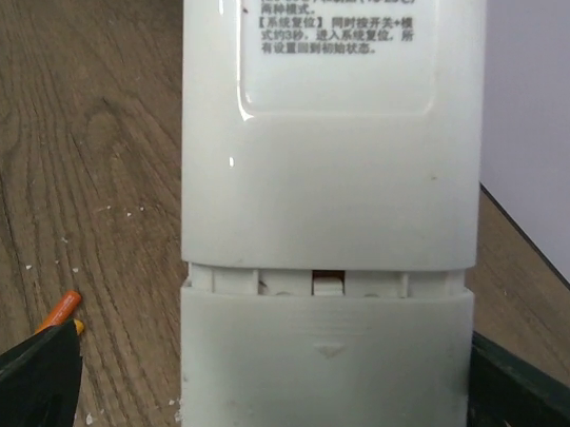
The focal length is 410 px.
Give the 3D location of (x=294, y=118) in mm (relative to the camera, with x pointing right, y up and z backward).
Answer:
(2, 16, -68)

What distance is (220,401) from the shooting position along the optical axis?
0.076m

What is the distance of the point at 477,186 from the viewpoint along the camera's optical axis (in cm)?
7.3

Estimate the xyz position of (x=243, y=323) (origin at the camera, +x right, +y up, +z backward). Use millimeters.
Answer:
(-7, -20, -74)

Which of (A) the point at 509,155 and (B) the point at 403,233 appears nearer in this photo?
(B) the point at 403,233

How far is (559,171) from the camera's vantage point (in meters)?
0.505

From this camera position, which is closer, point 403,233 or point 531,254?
point 403,233

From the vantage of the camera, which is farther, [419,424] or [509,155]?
[509,155]

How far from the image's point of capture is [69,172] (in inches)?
13.00

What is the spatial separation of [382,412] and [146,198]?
0.305 metres

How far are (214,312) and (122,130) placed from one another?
13.73 inches

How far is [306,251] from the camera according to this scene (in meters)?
0.071

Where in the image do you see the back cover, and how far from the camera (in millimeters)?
(323, 381), 74 millimeters

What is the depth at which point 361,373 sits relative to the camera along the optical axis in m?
0.074

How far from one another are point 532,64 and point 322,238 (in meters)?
0.556

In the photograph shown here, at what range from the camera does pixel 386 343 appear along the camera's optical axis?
0.074m

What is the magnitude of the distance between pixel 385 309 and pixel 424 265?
10mm

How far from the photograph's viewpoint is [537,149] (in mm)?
519
